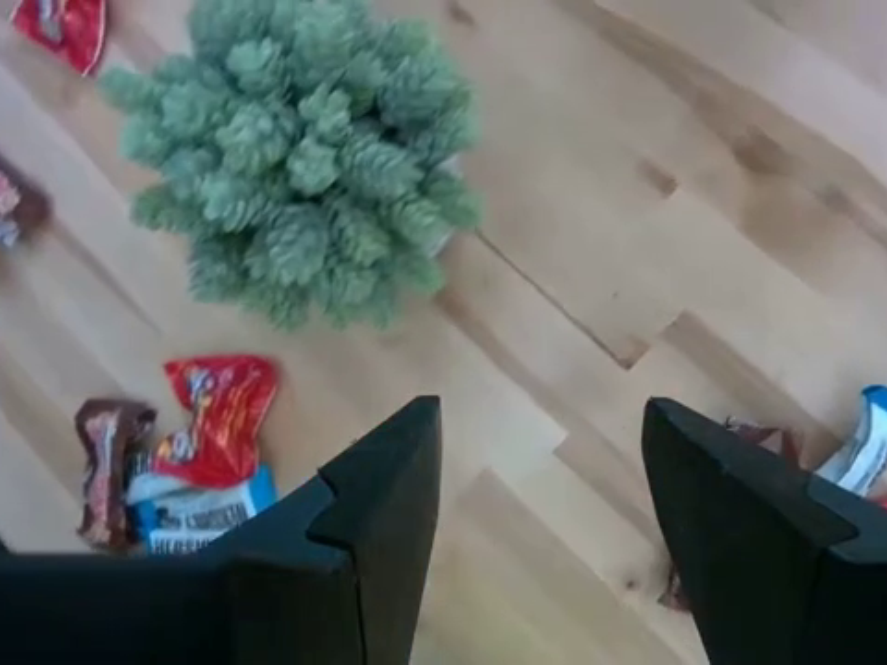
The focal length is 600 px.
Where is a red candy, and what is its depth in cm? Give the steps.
Position in the image: (222, 385)
Edges: (207, 485), (223, 357)
Size in pixels = √((223 − 207)² + (485 − 357)²) = 129 px
Real size ≈ 7.2 cm
Distance = focal length × real size / size in pixels = 600 × 7.2 / 129 = 33.5 cm
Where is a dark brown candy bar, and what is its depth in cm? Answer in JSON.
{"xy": [111, 422], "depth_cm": 35.4}
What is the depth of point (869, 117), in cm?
28.2
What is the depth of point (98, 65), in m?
0.387
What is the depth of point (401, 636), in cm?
7.8
